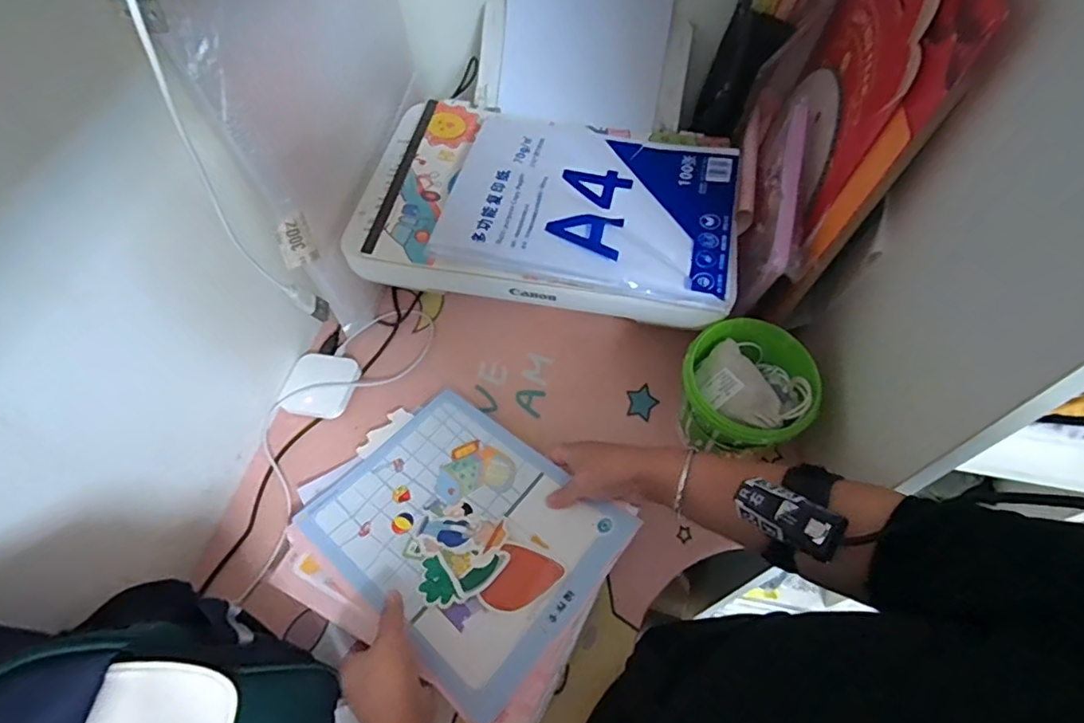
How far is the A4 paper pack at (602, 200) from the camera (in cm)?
60.2
